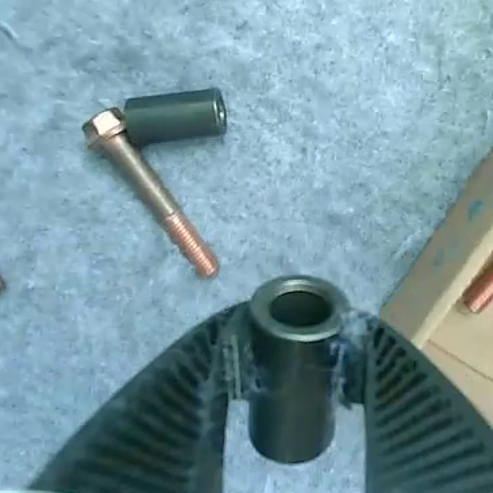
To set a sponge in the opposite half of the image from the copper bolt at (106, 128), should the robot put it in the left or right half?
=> Right
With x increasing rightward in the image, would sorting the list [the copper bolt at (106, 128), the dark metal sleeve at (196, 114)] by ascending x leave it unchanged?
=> Yes
